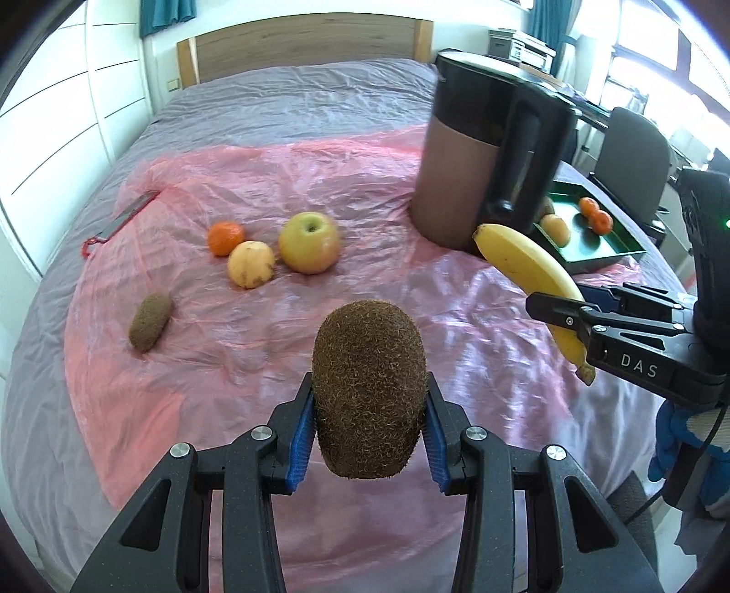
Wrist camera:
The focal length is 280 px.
Q: distance between the yellowish fruit near (251, 265) and the mandarin near (226, 238)?
approx. 6.4cm

Need the closer of the kiwi and the yellowish fruit to the camera.
the kiwi

need width of the kiwi
approx. 4.1cm

Please compute the straight-line distance between the apple near (309, 242) and the pink plastic sheet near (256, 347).
approx. 11.6cm

